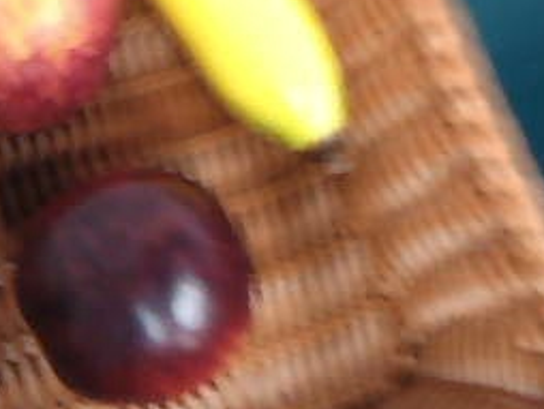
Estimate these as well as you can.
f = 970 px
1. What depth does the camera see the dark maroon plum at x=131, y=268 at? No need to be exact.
23 centimeters
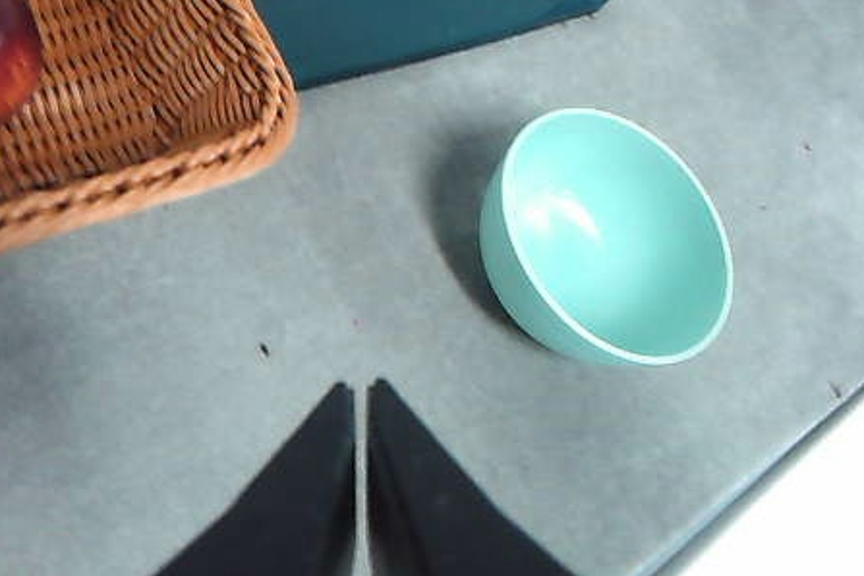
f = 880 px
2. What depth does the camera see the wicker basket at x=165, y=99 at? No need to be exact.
36 centimeters
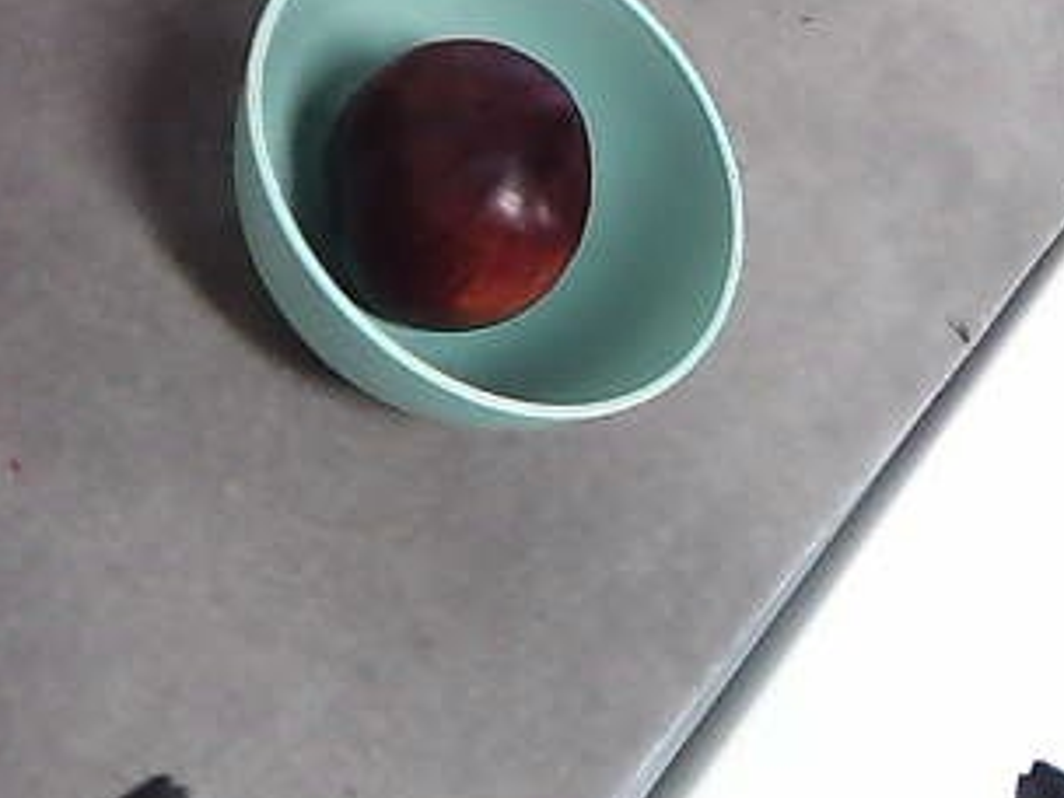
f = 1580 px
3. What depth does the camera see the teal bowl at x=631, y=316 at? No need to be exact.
38 centimeters
